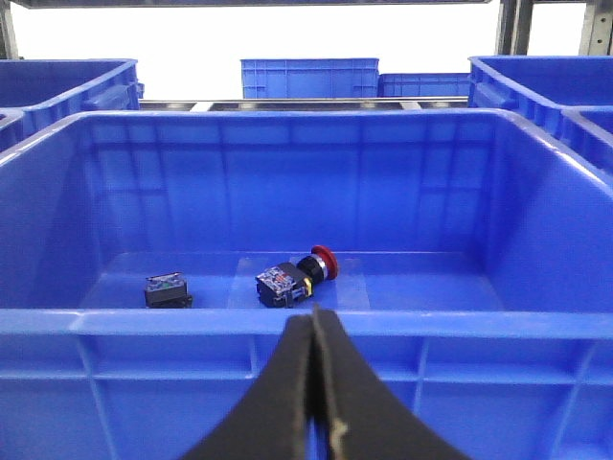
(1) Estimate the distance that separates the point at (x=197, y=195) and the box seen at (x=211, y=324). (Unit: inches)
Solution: About 13.1 inches, straight-line.
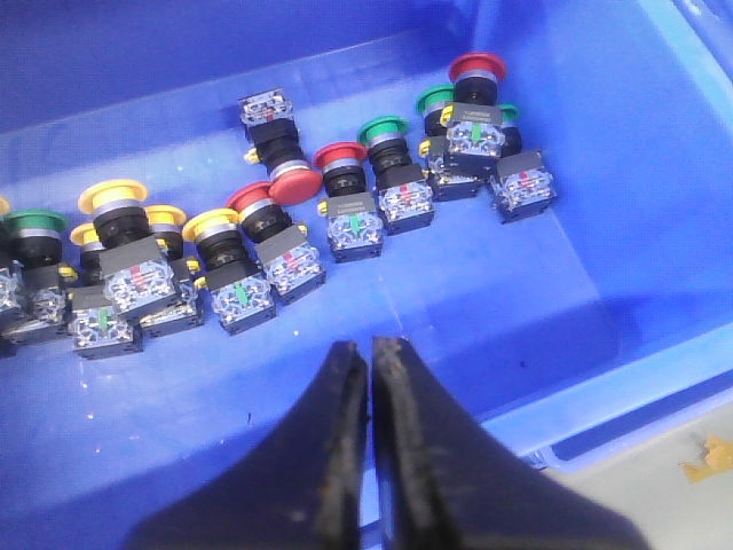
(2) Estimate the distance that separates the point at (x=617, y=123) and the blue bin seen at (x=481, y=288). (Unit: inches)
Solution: About 5.2 inches, straight-line.
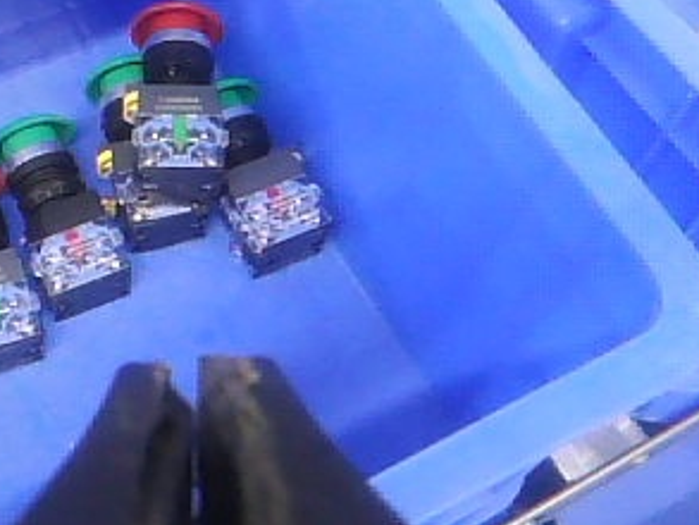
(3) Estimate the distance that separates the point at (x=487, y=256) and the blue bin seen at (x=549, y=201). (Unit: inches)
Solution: About 1.8 inches, straight-line.
